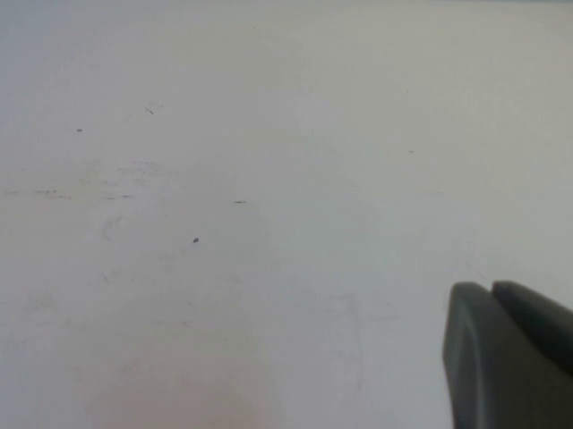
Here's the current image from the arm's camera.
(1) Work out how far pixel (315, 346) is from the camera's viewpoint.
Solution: 28.2 centimetres
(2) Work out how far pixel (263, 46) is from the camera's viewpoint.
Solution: 54.6 centimetres
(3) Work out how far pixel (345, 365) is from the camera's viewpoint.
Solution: 27.2 centimetres
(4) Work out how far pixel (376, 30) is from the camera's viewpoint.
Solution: 57.5 centimetres
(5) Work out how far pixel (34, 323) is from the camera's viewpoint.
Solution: 30.0 centimetres
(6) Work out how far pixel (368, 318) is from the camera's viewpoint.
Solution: 29.6 centimetres
